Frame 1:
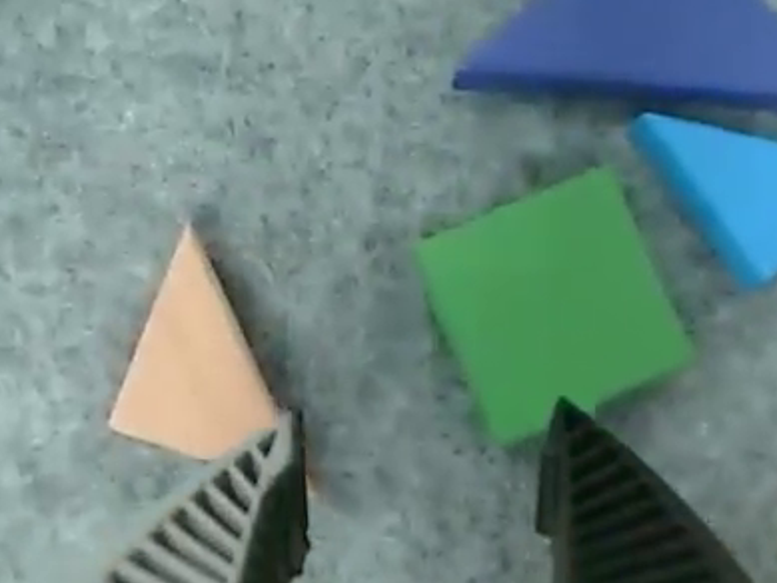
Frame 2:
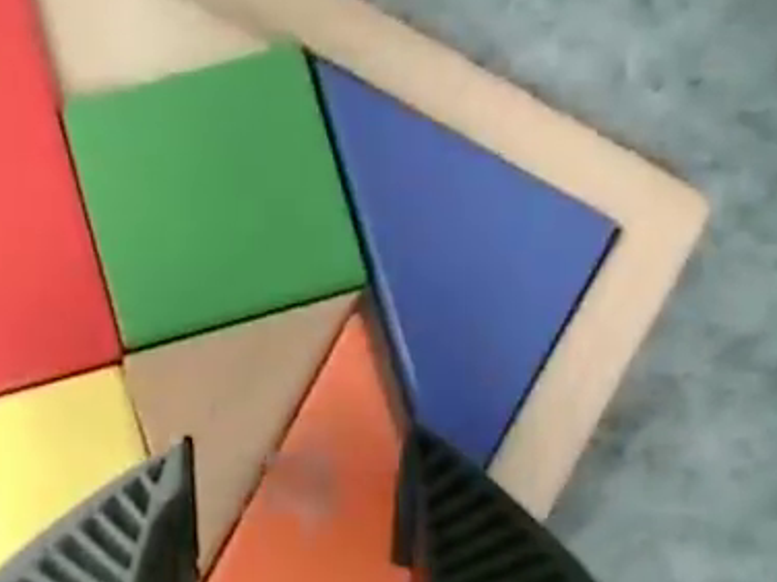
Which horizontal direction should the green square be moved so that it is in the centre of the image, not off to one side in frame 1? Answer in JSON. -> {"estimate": "left"}
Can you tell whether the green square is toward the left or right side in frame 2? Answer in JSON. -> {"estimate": "left"}
